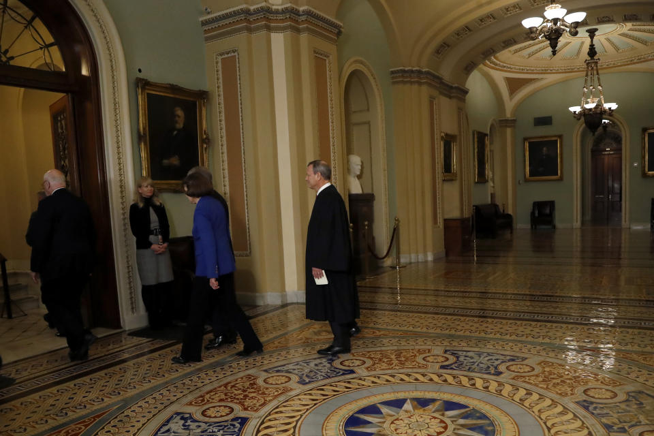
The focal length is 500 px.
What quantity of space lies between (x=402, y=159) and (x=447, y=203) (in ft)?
6.59

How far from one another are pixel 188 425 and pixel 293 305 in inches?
131

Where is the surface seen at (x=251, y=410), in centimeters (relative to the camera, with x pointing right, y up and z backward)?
(-47, -120, -314)

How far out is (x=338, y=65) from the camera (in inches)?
327

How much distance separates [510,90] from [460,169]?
6614 mm

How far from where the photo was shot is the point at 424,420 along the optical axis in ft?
9.39

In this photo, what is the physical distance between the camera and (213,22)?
21.0ft

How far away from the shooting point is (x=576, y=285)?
6.72 meters

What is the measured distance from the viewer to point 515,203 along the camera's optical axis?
56.0 ft

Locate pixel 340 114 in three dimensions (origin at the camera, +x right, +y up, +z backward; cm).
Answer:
(19, 150, -727)

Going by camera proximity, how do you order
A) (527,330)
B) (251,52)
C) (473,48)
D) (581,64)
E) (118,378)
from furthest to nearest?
(581,64) → (473,48) → (251,52) → (527,330) → (118,378)

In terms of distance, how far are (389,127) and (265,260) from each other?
14.5 feet

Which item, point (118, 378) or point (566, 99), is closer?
point (118, 378)

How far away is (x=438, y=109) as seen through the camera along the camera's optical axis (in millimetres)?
10445

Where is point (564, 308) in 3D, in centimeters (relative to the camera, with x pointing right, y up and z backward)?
(257, -98, -543)

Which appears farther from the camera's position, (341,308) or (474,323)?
(474,323)

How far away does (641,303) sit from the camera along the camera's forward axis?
18.2 feet

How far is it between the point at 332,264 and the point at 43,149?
5.51 m

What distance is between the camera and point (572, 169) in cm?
1630

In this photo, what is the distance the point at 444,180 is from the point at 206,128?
604 centimetres

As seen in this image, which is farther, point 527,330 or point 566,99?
point 566,99

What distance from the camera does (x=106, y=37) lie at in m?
5.32

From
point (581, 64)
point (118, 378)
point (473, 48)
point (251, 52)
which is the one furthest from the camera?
point (581, 64)
